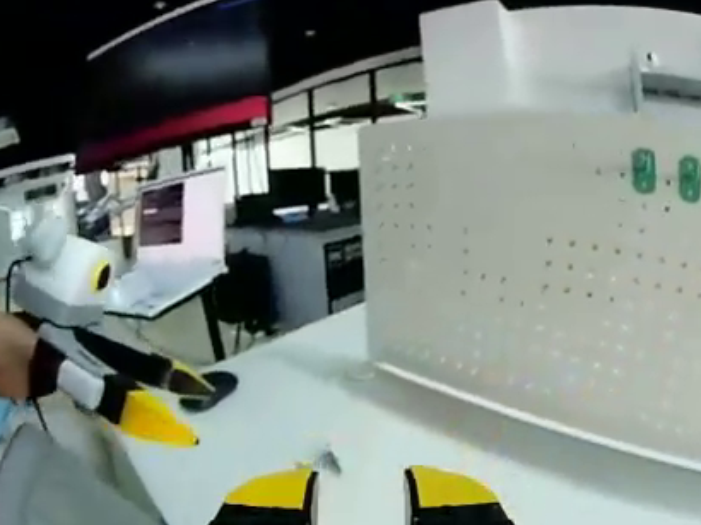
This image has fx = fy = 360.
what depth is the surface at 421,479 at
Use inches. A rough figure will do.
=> 4 inches
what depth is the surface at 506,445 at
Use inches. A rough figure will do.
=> 14 inches
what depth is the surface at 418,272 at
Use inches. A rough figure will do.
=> 19 inches
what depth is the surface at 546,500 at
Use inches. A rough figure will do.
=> 10 inches
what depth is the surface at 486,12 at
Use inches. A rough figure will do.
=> 86 inches
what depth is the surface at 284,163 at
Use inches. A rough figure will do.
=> 204 inches
